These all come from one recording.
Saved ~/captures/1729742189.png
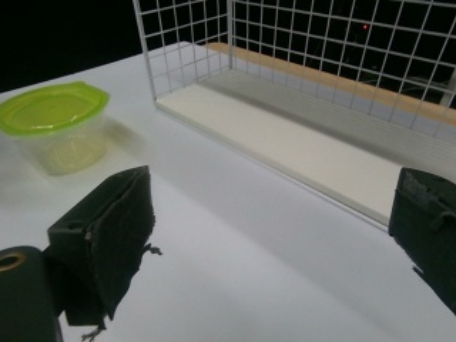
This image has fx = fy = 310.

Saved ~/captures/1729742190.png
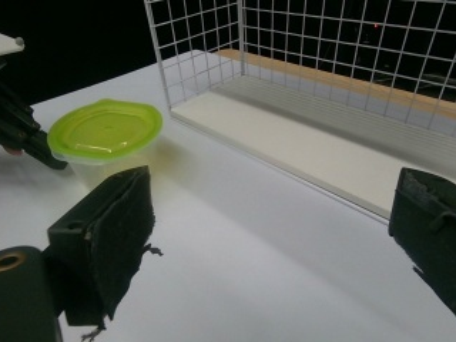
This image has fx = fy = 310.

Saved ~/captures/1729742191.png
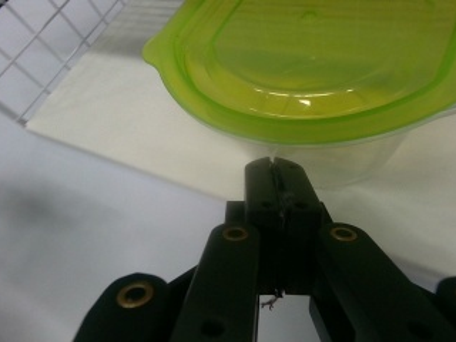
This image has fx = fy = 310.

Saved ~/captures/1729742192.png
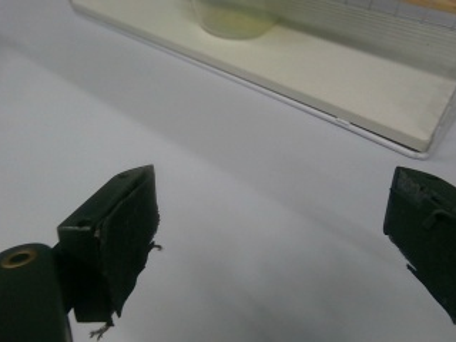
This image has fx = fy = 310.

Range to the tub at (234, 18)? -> 0.272 metres.
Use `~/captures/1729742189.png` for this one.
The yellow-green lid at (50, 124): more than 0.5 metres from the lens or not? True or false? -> False.
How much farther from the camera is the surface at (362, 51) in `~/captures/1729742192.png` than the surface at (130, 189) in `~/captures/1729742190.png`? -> 0.173 metres.
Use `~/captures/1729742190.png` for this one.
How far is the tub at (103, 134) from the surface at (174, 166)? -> 0.082 metres.
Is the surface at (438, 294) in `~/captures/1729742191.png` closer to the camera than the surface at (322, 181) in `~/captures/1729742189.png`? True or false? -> True.
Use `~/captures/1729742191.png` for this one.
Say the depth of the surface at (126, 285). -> 0.064 metres.
